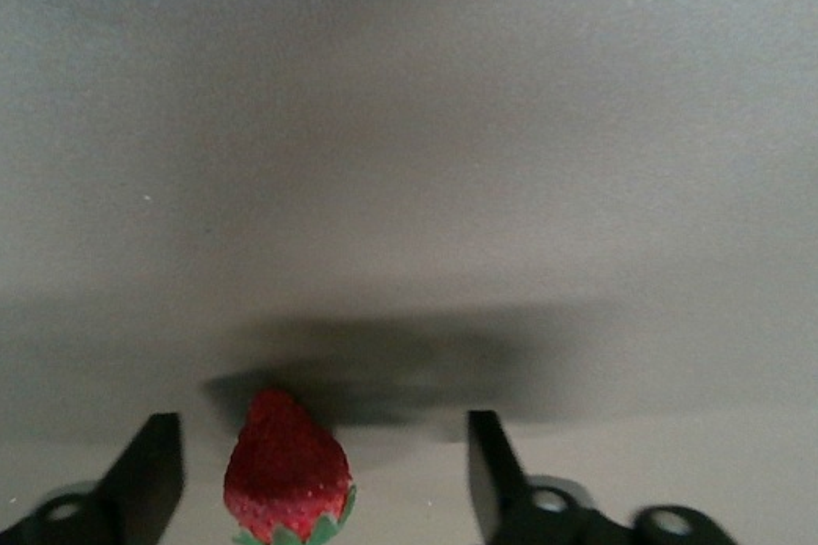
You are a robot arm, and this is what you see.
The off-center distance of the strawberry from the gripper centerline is 0.7 centimeters left.
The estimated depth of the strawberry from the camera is 14.1 centimeters.
